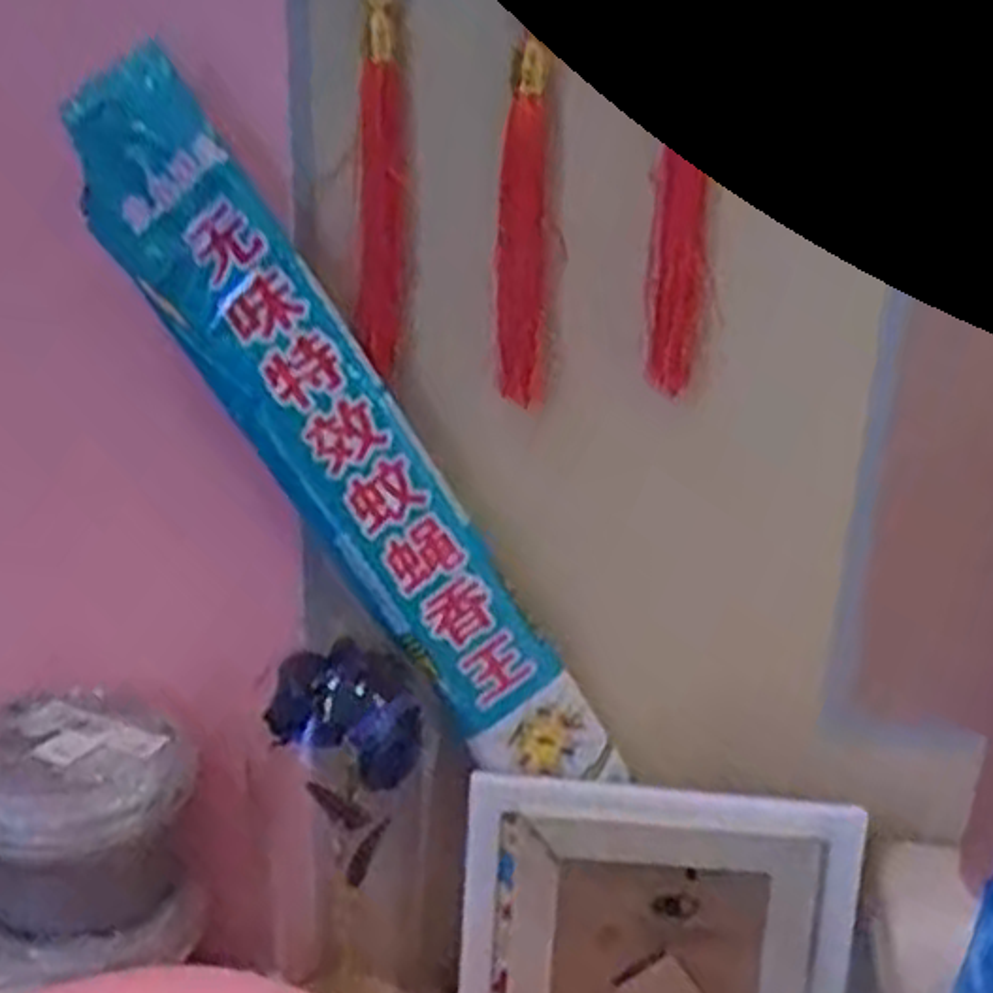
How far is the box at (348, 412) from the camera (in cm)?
51.8
